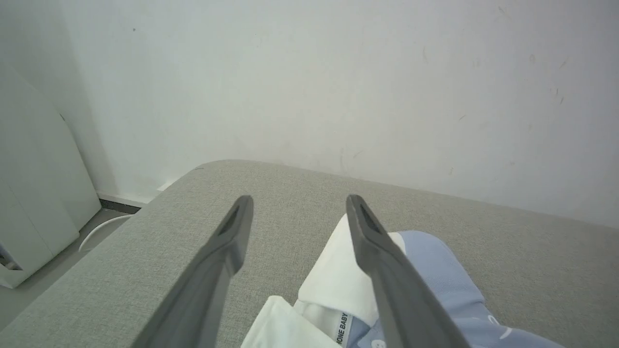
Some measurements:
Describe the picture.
Two dark gripper fingers reach over a grey surface where white and light blue fabric lies crumpled, with a pale wall behind.
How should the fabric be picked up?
Pinch a raised fold of the fabric gently between the fingers and lift it slowly.
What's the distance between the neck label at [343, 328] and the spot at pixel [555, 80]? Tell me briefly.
60.1 centimetres or so.
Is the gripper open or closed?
The gripper is open.
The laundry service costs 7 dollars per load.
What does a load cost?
A load costs 7 dollars.
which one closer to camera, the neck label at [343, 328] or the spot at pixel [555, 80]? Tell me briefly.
It's the neck label at [343, 328].
